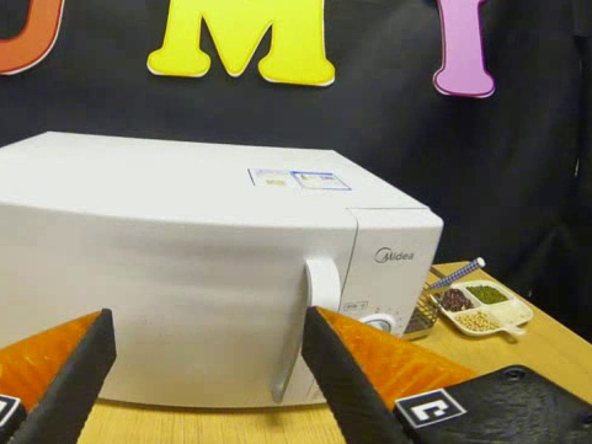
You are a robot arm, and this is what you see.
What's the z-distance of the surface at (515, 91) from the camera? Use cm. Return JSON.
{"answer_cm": 74.0}
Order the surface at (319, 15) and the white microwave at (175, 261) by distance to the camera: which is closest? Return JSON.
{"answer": "white microwave at (175, 261)"}
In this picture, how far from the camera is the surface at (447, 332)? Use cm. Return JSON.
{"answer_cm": 50.7}
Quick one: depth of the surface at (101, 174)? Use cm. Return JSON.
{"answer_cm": 28.6}
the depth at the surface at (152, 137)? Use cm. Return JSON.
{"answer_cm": 61.7}
